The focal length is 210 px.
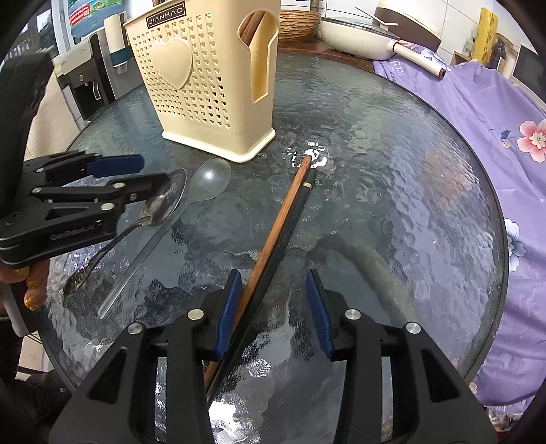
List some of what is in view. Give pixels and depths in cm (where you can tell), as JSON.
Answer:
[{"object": "purple flowered cloth", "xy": [494, 119]}, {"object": "pan", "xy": [358, 37]}, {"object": "wicker basket", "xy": [297, 24]}, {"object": "clear plastic spoon", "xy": [212, 180]}, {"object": "round glass table", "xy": [409, 188]}, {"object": "cream utensil holder", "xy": [204, 85], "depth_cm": 13.5}]

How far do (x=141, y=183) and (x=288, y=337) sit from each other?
138mm

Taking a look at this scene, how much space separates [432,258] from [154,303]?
21.8 centimetres

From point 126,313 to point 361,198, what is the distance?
0.687 ft

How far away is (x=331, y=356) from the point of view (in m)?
0.065

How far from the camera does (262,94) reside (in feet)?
0.520

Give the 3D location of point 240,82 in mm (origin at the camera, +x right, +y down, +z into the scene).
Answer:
(-23, -98, 125)

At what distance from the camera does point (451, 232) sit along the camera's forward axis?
14.8cm

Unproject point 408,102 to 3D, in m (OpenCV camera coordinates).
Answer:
(0.273, -0.237, 0.306)

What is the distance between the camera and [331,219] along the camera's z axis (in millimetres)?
157

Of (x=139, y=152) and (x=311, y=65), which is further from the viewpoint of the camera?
(x=311, y=65)

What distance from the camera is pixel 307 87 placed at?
301 mm

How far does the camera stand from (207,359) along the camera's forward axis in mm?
64

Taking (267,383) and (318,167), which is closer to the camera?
(267,383)

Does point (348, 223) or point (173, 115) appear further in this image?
point (173, 115)

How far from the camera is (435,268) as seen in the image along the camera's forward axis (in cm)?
13.1

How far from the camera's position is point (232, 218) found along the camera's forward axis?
0.518 feet

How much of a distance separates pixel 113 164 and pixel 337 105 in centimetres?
29.1
